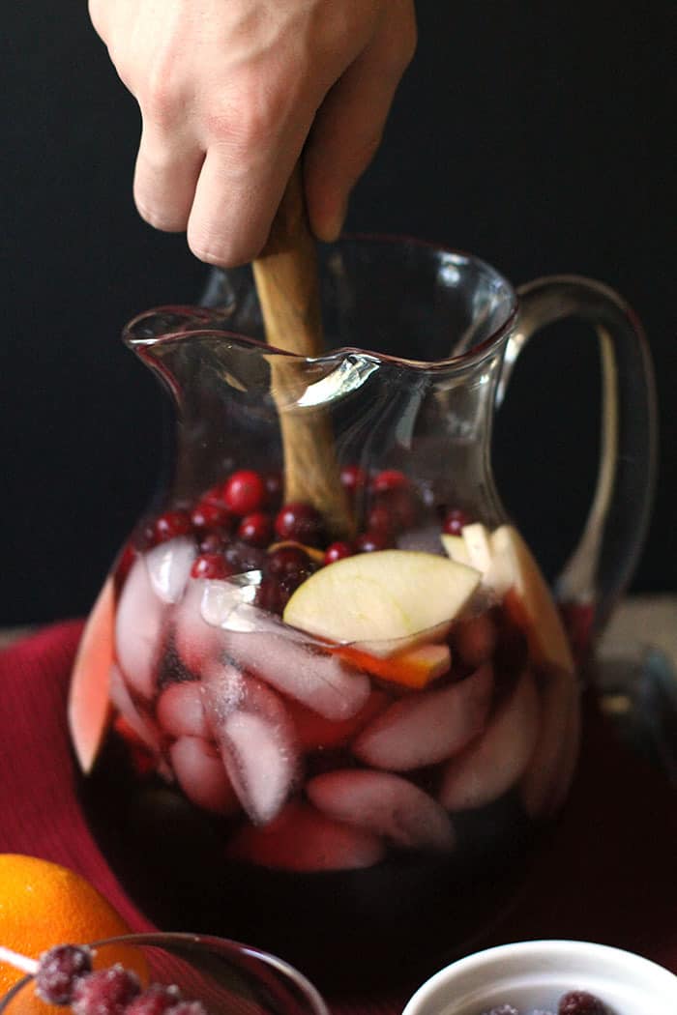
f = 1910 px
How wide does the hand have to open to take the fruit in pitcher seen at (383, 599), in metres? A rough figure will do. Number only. 0.03
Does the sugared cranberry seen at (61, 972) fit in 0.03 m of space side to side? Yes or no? Yes
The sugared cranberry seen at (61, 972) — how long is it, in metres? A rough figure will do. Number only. 0.02
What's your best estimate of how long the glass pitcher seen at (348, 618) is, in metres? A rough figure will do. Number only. 0.23
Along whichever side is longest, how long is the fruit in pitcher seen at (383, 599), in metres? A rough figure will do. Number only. 0.06
